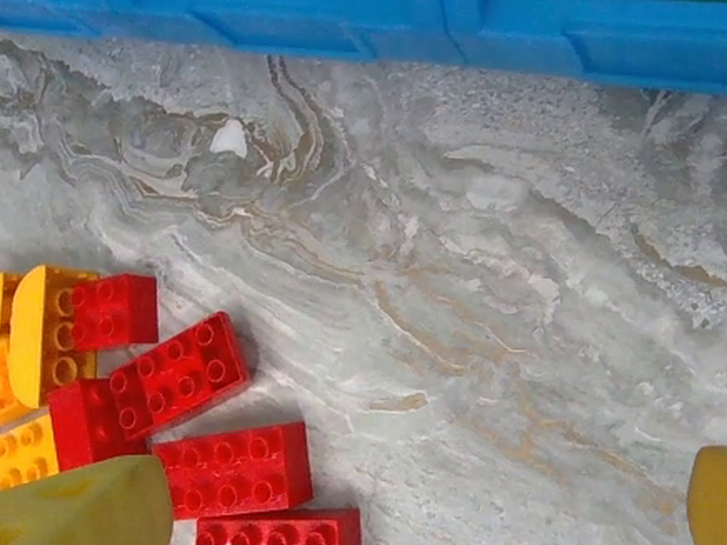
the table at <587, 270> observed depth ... 23.8 cm
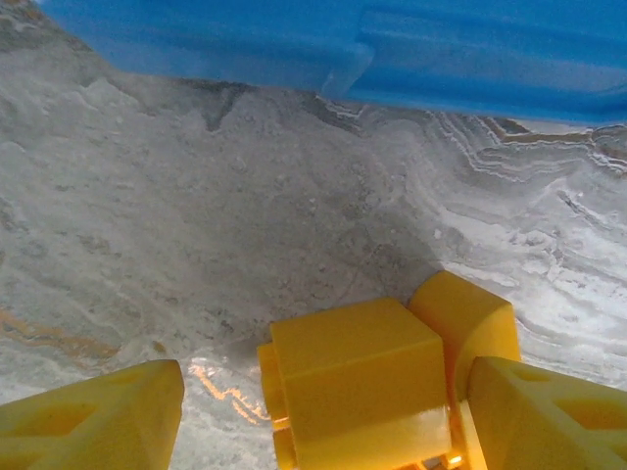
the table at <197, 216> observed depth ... 10.4 cm
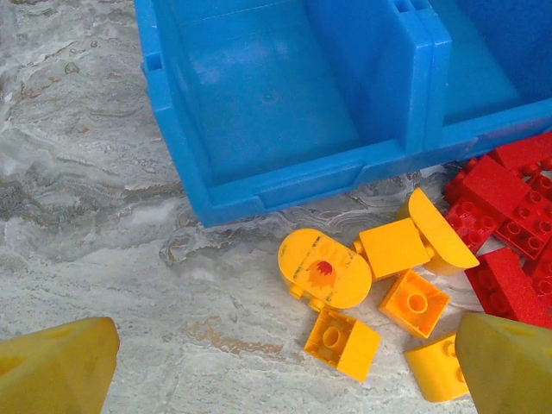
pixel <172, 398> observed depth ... 22.0 cm
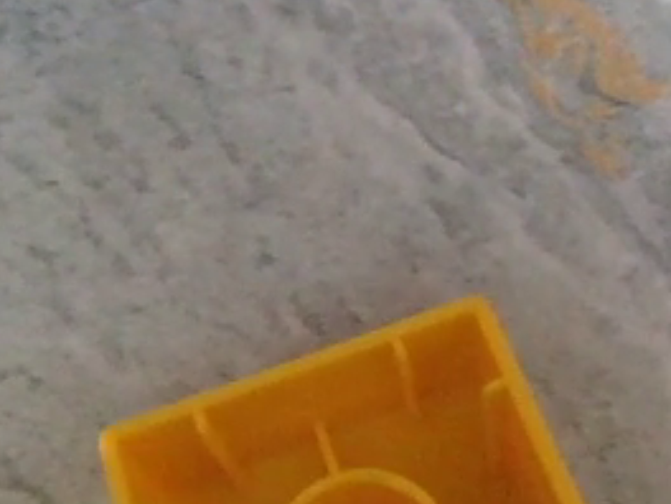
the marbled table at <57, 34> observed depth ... 7.8 cm
